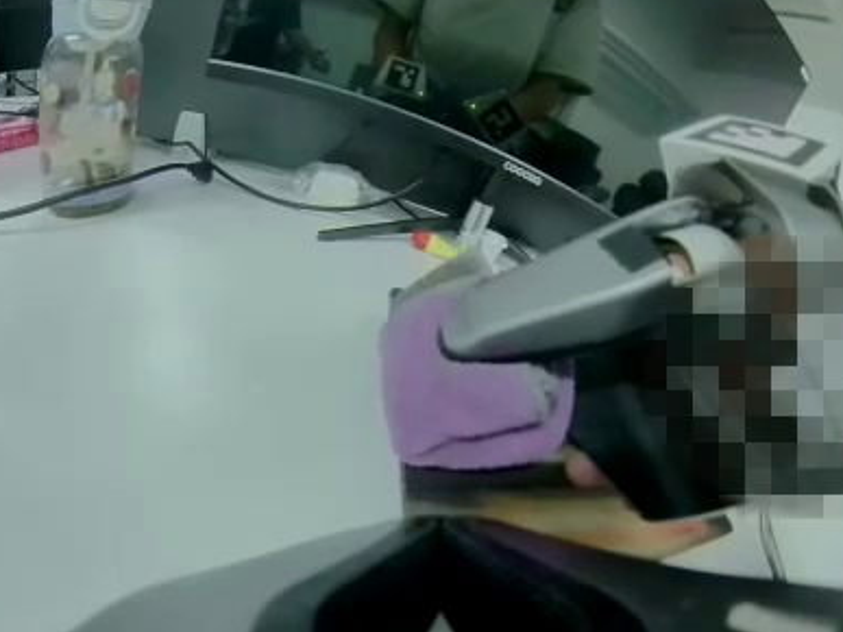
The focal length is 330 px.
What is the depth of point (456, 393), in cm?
10.8
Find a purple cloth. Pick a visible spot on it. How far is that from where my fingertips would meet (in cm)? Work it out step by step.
Where the fingertips would meet: at (452, 507), depth ~ 11.0 cm
Purple cloth: at (454, 412), depth ~ 10.7 cm
Ahead = object depth - fingertip depth = 10.7 - 11.0 = -0.3 cm
Right of the fingertips ~ 0.0 cm
Down from the fingertips ~ -3.5 cm
Straight-line distance = sqrt(ahead**2 + right**2 + down**2) = sqrt((-0.3)**2 + 0.0**2 + (-3.5)**2) = 3.5 cm
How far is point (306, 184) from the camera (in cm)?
31.4
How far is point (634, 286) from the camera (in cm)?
8.3
